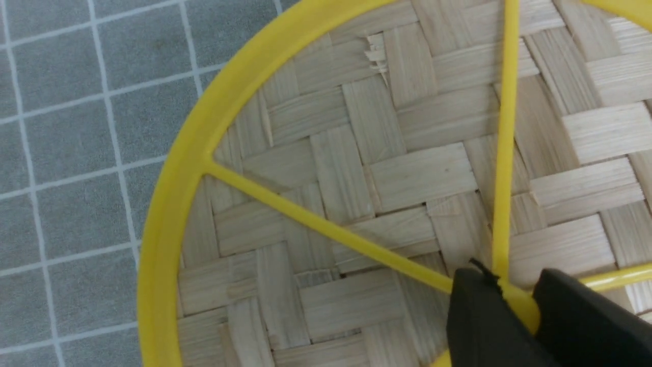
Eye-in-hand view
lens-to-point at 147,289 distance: 0.144 m
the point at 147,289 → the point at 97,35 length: 0.165 m
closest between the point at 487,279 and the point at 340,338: The point at 487,279
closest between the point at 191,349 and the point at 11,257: The point at 191,349
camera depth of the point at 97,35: 0.244 m
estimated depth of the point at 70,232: 0.239 m
